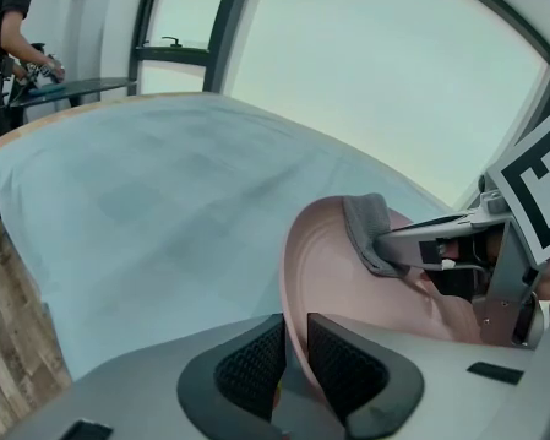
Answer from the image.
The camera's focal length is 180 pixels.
Q1. Any idea how far point column 147, row 196 is from the grey cloth at pixel column 368, row 229, in inches? Leave out the unit.
A1. 9.1

Q2. Ranking the pink plate at pixel column 326, row 273 and the grey cloth at pixel column 368, row 229 by distance from the camera, which comes out farther?
A2. grey cloth

Q3. What's the camera's distance to point column 251, row 311, in inches? Leave out the unit.
A3. 4.5

Q4. Would you say point column 327, row 374 sits under 7 inches away from the camera? (Y/N)
A4. Y

Q5. For this photo, is point column 143, row 114 or point column 142, row 190 closer to the camera?
A5. point column 142, row 190

